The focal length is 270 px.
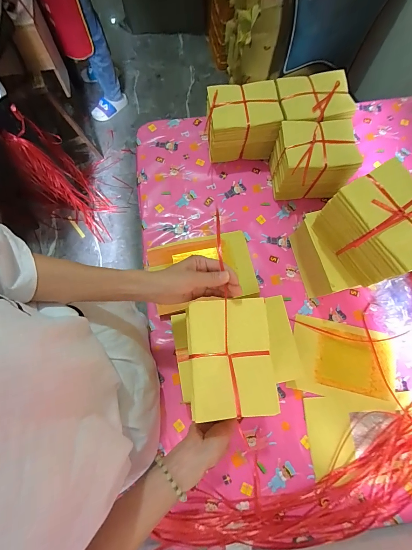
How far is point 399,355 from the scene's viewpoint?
584 mm

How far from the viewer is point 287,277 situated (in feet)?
2.08

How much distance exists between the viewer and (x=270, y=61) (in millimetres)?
1218

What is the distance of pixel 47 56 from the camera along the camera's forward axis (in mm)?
1100

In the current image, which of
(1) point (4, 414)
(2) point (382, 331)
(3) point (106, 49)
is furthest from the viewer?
(3) point (106, 49)

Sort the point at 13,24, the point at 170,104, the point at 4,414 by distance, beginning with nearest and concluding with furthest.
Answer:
the point at 4,414, the point at 13,24, the point at 170,104

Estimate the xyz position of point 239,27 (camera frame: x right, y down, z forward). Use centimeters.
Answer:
(15.5, -113.2, 122.1)

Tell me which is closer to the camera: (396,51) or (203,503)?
(203,503)

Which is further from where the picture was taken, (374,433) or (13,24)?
(13,24)

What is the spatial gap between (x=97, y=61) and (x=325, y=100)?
127.6cm

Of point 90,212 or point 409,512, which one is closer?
point 409,512

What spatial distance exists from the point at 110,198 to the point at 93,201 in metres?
0.09

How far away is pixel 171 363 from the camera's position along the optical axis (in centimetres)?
57.3

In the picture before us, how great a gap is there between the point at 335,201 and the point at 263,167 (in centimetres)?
31.4

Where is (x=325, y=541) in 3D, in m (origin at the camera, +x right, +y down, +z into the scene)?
(0.220, 0.490, 0.492)

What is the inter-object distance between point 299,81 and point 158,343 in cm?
66.2

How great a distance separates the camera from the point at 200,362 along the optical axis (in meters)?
0.37

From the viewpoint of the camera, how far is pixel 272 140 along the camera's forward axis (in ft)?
2.11

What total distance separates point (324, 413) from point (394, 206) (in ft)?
1.38

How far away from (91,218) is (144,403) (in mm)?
1226

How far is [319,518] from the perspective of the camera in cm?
49.3

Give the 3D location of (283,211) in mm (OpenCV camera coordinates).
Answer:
(196, -160, 672)

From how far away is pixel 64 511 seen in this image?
0.19 m
